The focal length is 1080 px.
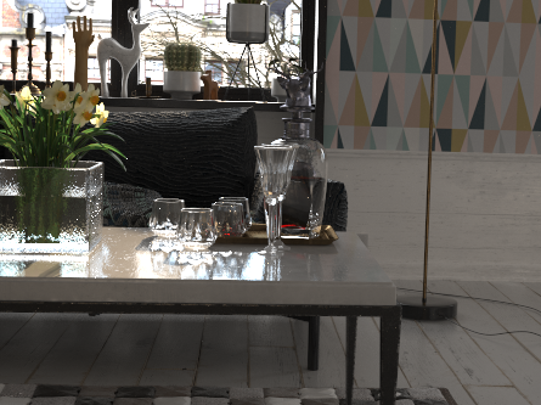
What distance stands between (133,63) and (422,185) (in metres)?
1.42

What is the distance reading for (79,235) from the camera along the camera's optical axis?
221 cm

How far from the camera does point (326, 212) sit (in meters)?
3.26

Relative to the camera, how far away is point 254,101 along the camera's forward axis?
5.06 m

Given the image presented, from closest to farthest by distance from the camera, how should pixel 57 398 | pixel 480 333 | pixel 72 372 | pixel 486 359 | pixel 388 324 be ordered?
pixel 388 324 → pixel 57 398 → pixel 72 372 → pixel 486 359 → pixel 480 333

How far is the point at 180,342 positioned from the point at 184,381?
0.48m

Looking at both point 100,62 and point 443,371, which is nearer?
point 443,371

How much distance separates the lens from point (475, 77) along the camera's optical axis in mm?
4865

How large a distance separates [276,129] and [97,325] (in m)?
1.63

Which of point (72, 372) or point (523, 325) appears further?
point (523, 325)

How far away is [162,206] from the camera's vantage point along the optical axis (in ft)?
8.10

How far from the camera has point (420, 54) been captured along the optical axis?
191 inches

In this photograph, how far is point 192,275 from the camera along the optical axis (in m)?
1.99

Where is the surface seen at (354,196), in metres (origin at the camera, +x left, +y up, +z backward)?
(-0.38, 0.03, -4.91)

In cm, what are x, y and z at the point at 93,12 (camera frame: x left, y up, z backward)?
(572, 614, -3523)

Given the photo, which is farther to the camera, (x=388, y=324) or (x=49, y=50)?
(x=49, y=50)

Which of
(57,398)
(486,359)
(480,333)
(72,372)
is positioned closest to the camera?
(57,398)

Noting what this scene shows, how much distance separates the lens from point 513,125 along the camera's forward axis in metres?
4.89

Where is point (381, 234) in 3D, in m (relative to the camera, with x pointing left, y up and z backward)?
(-0.51, -0.15, -4.93)

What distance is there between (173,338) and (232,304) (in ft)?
5.87

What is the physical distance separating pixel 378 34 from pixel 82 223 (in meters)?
2.89

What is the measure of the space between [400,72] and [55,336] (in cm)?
204

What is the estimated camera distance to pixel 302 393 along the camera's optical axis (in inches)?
118
